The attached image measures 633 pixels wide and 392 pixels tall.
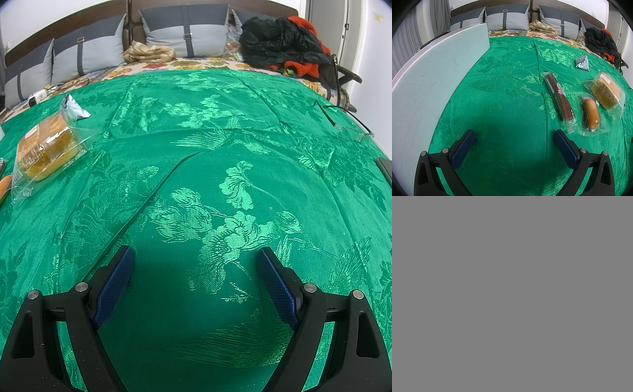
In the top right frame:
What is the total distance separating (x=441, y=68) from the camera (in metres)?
0.11

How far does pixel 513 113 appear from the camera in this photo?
13.1 cm

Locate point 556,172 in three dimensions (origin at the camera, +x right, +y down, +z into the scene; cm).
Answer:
(5.2, 8.2, 8.1)

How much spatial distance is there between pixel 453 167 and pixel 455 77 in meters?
0.16

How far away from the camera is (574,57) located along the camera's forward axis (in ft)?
0.85

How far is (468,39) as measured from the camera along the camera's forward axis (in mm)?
156

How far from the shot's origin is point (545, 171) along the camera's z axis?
83 millimetres

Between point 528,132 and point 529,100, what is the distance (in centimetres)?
5.2

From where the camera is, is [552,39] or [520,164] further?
[552,39]

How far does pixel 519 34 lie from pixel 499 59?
0.67 meters

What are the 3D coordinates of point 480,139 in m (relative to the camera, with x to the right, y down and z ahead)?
(-0.043, 0.046, 0.109)

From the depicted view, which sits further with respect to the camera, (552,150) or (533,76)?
(533,76)

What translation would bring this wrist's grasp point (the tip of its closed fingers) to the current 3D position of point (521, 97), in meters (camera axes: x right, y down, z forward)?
(0.012, -0.045, 0.017)

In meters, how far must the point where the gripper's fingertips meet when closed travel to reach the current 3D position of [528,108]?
0.04

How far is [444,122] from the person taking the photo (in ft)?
0.39

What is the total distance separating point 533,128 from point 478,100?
0.10 meters

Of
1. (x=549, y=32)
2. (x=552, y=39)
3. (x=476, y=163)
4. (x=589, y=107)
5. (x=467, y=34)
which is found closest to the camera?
(x=476, y=163)

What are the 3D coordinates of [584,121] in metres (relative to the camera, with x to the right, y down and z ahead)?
(0.116, 0.028, 0.118)

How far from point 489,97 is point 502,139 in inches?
2.83

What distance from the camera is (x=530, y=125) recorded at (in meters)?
0.12

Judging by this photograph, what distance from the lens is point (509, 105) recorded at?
5.46 inches

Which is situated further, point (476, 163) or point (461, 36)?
point (461, 36)

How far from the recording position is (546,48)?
28.0cm

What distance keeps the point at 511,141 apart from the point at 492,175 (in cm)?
4.9

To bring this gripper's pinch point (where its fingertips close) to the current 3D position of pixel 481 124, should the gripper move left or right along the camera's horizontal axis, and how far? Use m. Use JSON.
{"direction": "left", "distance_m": 0.044}

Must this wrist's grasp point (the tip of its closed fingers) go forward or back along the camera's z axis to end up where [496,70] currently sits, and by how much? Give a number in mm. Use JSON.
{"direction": "forward", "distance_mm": 61}

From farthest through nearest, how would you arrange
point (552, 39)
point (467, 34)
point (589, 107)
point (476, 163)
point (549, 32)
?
1. point (549, 32)
2. point (552, 39)
3. point (467, 34)
4. point (589, 107)
5. point (476, 163)
